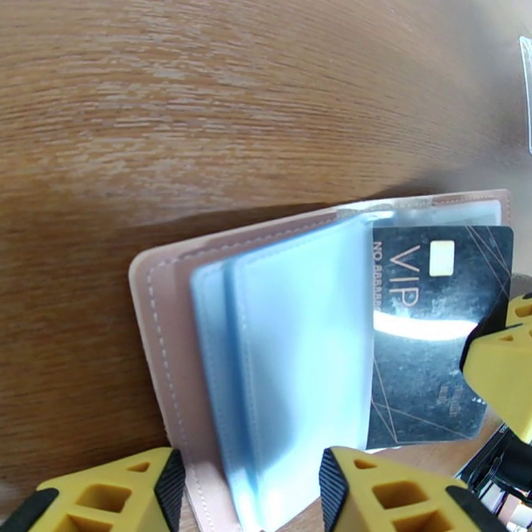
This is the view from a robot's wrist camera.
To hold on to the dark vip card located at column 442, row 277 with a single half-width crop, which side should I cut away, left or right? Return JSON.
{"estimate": "left"}
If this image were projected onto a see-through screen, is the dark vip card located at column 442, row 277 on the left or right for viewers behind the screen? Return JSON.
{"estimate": "left"}
